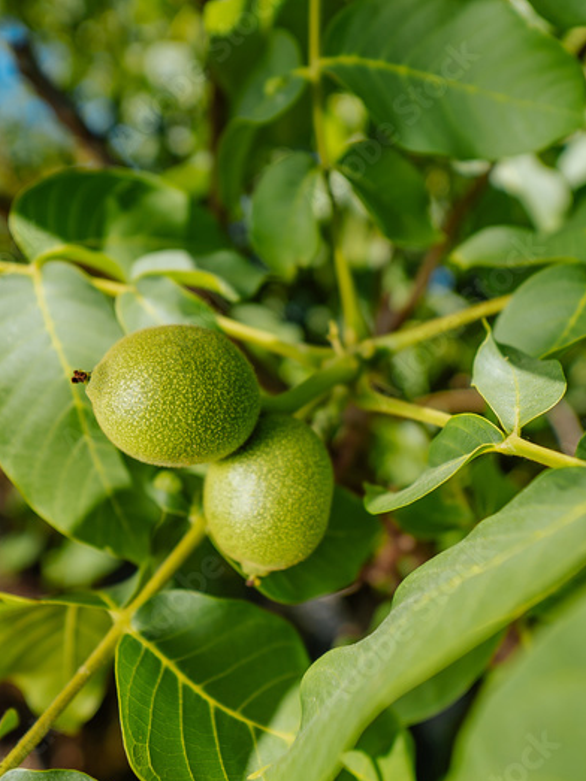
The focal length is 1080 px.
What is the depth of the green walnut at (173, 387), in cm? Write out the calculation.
Edges: (86, 393), (260, 393)
True size ≈ 3.8 cm
Size in pixels = 260 - 86 = 174 px
Depth = focal length × true size / size in pixels = 1080 × 3.8 / 174 = 23.6 cm
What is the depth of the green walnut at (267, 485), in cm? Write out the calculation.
Edges: (266, 412), (265, 575)
True size ≈ 3.7 cm
Size in pixels = √((266 - 265)² + (575 - 412)²) = 163 px
Depth = focal length × true size / size in pixels = 1080 × 3.7 / 163 = 24.5 cm
